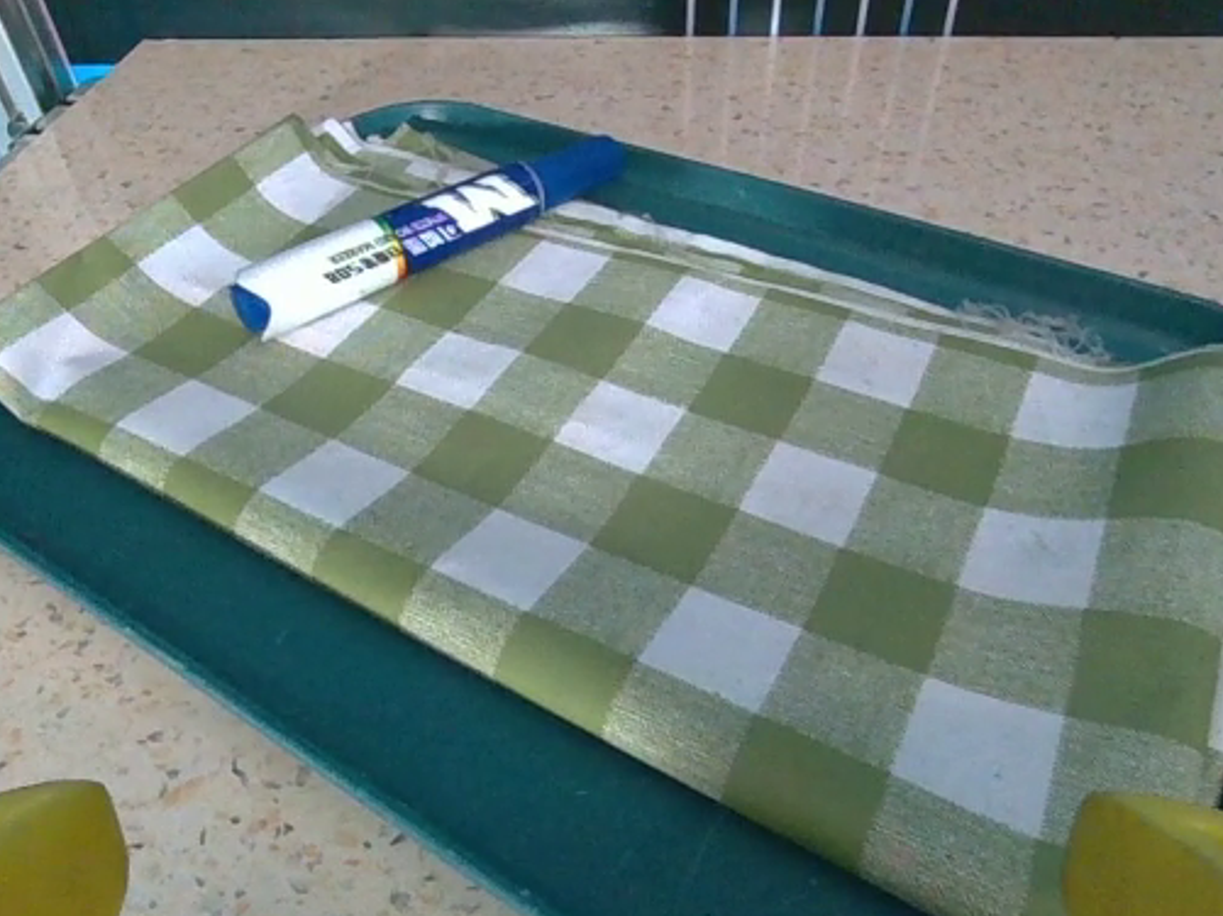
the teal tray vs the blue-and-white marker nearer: The teal tray
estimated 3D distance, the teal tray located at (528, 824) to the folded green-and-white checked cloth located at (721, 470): 9 cm
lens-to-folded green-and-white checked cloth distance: 22 cm
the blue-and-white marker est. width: 2 cm
